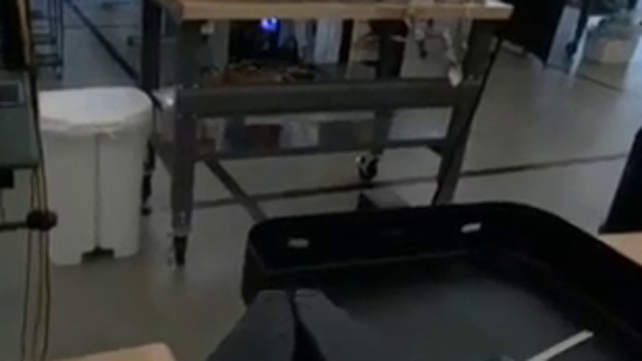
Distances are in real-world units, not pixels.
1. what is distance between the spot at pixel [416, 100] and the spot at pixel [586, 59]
3.22 m
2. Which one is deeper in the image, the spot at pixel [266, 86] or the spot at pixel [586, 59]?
the spot at pixel [586, 59]
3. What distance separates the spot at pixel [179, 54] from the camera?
2.24 m
